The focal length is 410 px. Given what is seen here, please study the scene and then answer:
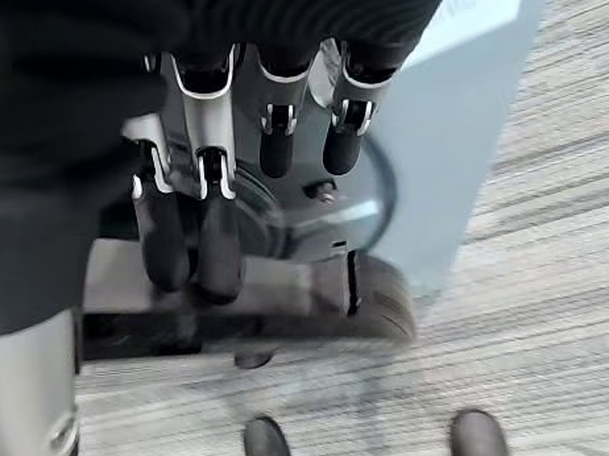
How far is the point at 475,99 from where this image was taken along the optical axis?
19.9cm

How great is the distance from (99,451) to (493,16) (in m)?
0.76

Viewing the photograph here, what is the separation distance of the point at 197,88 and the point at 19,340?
3.50 inches

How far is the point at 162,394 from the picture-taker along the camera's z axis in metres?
0.63

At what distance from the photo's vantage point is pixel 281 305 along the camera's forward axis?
18.8cm

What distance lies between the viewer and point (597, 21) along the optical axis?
67.7 centimetres

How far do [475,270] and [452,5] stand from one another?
52.5 cm

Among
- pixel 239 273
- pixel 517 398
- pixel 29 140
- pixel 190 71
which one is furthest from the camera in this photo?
pixel 517 398

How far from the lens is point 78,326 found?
0.217 ft

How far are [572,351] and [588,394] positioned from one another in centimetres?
5.5

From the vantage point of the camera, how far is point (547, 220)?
0.62 m

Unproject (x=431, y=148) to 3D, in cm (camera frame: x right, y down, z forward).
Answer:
(6.3, -4.0, 22.7)

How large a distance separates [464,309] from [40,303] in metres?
0.62

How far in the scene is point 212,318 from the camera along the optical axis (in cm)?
16.8

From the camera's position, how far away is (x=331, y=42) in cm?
14.7

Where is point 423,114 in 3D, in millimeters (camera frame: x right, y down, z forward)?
(52, -50, 200)

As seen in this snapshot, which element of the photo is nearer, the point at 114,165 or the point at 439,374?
the point at 114,165

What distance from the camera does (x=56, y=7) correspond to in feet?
0.13

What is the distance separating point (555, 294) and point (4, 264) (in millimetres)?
667

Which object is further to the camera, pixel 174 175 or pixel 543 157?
pixel 543 157

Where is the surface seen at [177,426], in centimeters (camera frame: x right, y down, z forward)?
(-20.0, 31.3, 61.4)

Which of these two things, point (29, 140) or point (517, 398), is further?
point (517, 398)

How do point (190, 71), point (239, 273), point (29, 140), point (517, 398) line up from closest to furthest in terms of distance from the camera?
point (29, 140) < point (190, 71) < point (239, 273) < point (517, 398)
